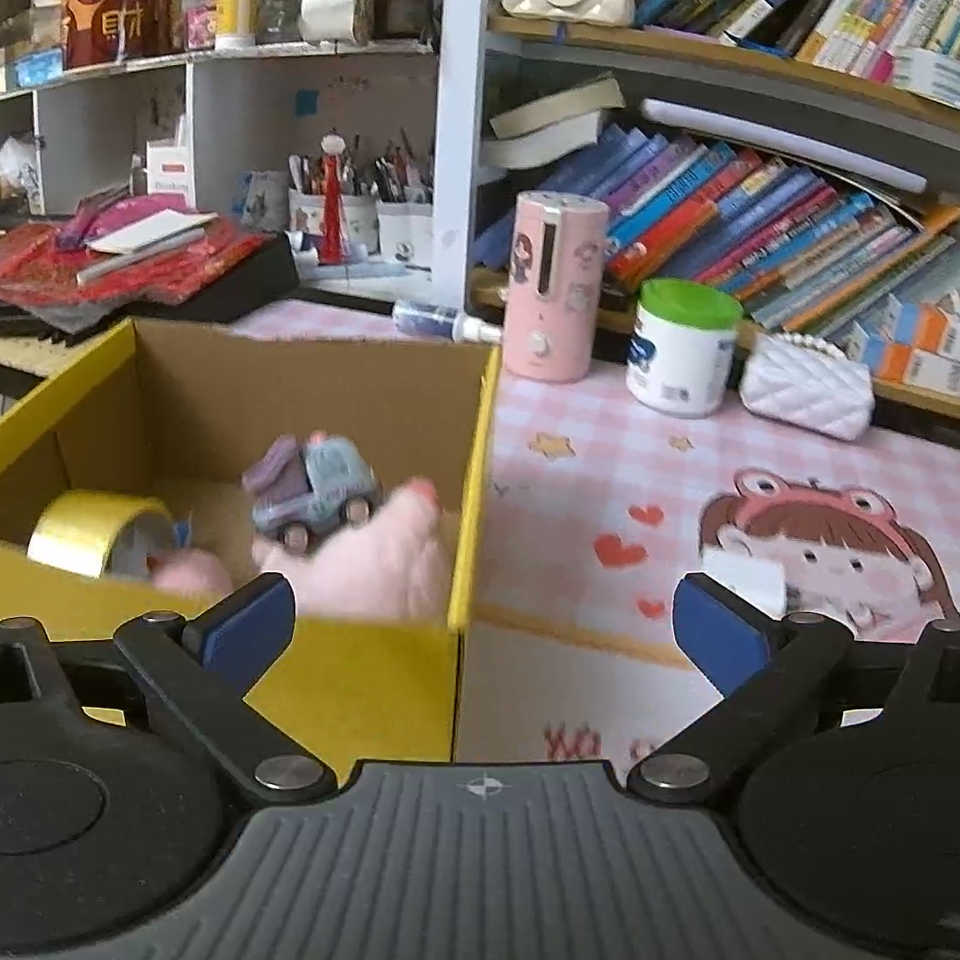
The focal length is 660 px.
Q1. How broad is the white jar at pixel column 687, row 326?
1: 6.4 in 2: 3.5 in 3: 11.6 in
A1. 2

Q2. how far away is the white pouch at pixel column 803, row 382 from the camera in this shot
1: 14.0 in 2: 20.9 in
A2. 2

